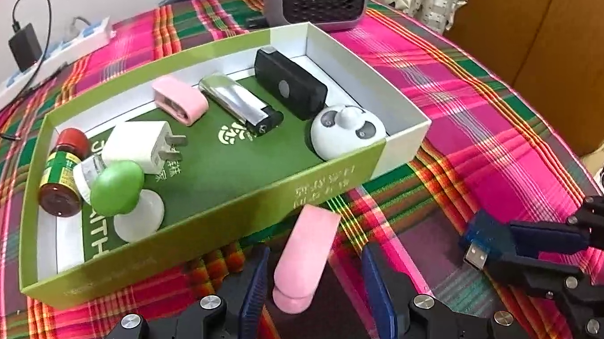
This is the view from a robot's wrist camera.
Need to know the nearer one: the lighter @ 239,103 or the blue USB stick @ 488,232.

The blue USB stick.

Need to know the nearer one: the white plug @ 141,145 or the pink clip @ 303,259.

The pink clip.

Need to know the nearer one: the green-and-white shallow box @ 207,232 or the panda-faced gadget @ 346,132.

The green-and-white shallow box.

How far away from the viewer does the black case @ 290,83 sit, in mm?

173 millimeters.

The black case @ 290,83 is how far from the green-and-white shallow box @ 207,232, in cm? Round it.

11 centimeters.

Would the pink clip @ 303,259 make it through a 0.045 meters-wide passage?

Yep.

